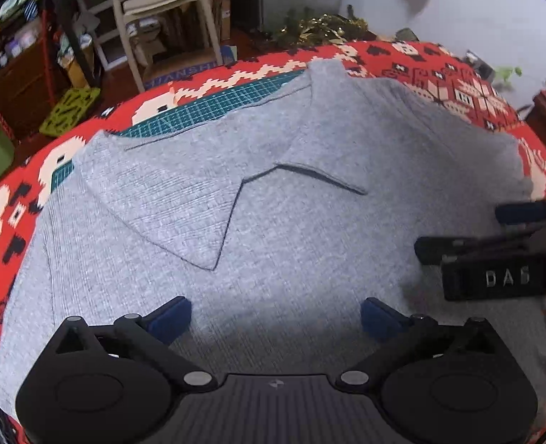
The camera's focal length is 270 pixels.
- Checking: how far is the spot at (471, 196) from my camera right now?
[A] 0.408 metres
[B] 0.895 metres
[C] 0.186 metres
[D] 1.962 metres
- C
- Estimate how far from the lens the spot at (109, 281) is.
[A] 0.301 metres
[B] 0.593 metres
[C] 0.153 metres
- C
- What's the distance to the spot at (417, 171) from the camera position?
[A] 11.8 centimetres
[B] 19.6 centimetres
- B
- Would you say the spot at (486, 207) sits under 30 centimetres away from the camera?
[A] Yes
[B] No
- A
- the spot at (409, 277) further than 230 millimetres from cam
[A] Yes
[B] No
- B
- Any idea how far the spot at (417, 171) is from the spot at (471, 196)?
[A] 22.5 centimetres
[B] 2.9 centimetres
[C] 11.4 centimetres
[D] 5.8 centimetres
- D
